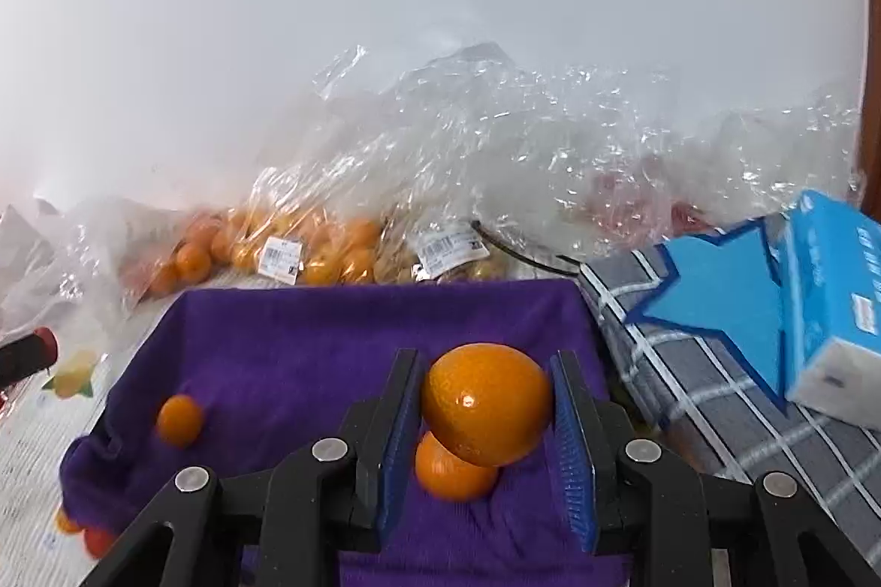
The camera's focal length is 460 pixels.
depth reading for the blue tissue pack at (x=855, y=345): 172 mm
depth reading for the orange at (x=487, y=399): 101 mm
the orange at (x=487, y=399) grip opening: 31 mm
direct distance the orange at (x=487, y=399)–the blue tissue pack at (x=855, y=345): 197 mm
